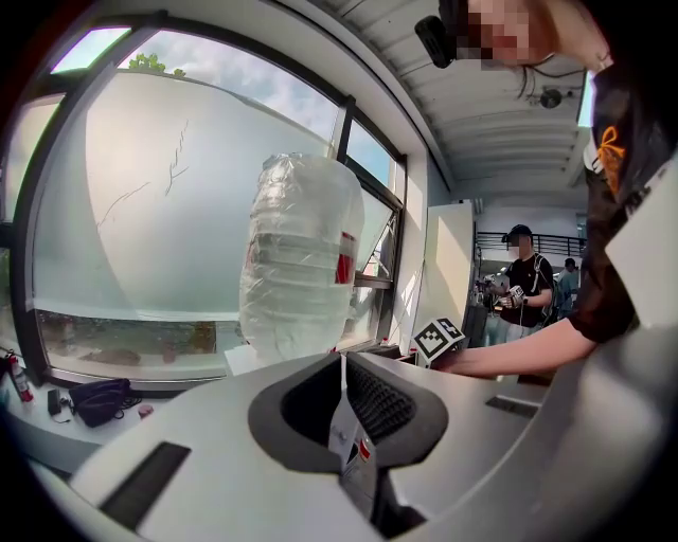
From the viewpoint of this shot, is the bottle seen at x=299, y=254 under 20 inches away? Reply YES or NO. YES
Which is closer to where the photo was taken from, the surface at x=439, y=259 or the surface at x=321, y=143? the surface at x=321, y=143
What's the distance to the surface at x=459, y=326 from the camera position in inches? 44.4 inches
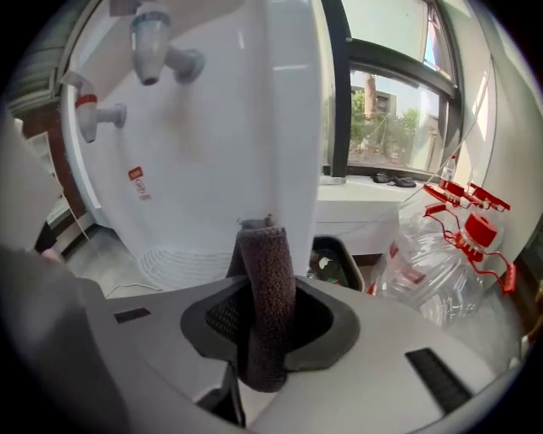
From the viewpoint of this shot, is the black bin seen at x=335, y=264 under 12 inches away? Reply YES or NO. NO
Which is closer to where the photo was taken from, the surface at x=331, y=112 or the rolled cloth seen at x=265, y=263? the rolled cloth seen at x=265, y=263
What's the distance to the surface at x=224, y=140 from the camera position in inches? 3.6 inches
